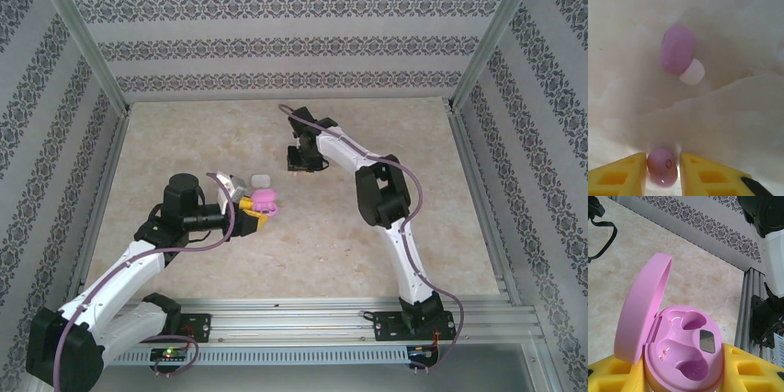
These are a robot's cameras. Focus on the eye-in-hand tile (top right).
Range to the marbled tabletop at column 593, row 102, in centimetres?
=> 10.1 centimetres.
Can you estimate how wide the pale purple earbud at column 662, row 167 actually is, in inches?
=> 0.6 inches.
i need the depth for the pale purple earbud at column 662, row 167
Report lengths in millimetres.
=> 87 millimetres.
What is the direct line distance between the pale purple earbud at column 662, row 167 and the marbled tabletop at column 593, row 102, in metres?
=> 0.058 metres.
